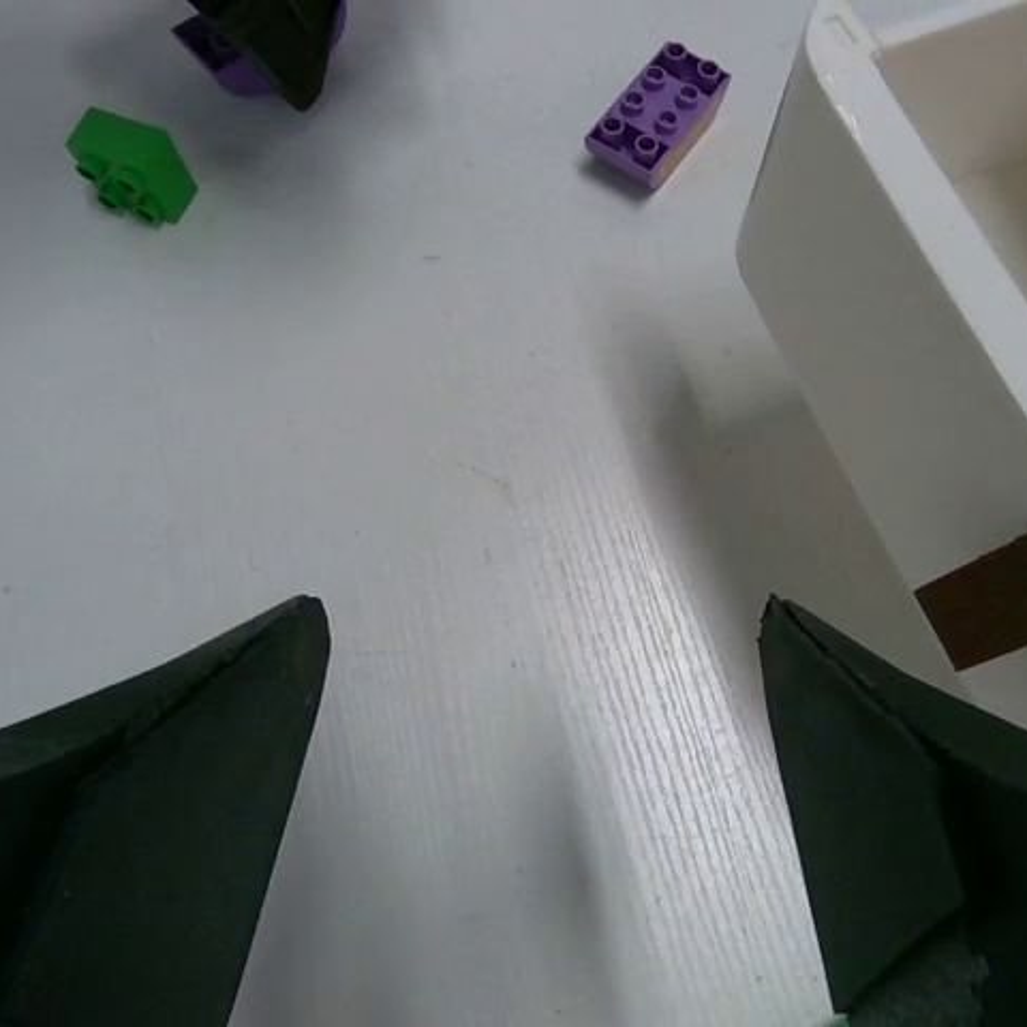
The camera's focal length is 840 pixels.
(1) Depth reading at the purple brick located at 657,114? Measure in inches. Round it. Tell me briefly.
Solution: It's 13 in away.
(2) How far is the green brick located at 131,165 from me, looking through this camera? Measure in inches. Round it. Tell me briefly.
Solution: 12 in or so.
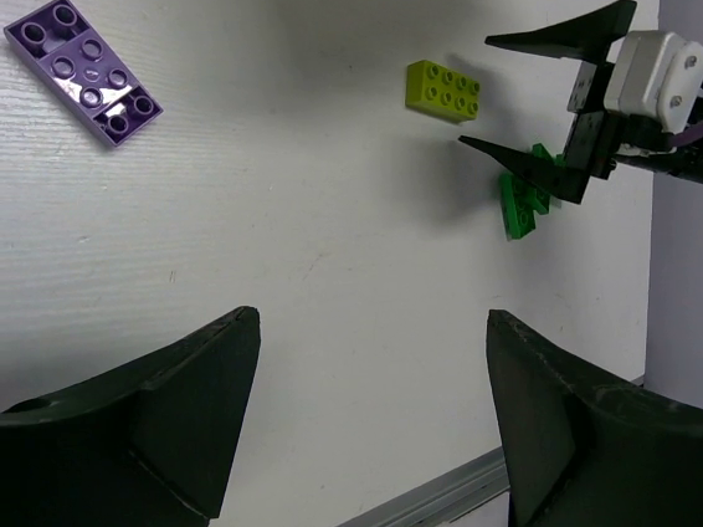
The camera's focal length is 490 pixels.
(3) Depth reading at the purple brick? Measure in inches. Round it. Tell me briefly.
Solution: It's 9 in away.
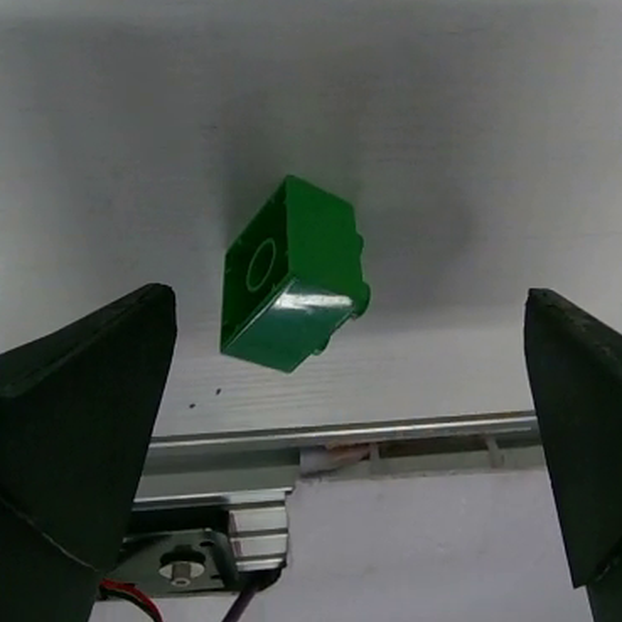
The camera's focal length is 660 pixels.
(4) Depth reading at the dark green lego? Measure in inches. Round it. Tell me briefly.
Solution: It's 5 in away.
